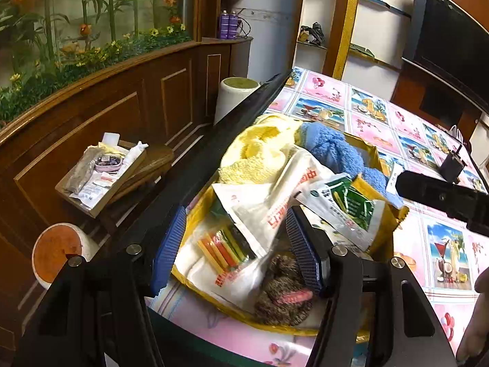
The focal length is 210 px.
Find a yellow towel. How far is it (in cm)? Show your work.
Pixel: (254, 159)
Edge pixels: (233, 141), (286, 162)
Span in the image = √((286 − 233)² + (162 − 141)²) = 57 px
Actual span ≈ 5.8 cm
Depth = focal length × actual span / span in the image = 210 × 5.8 / 57 = 21.4 cm
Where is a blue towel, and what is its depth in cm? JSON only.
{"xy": [328, 145], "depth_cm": 23.2}
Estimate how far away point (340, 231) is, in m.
0.146
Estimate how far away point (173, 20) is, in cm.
98.8
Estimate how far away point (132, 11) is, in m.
0.736
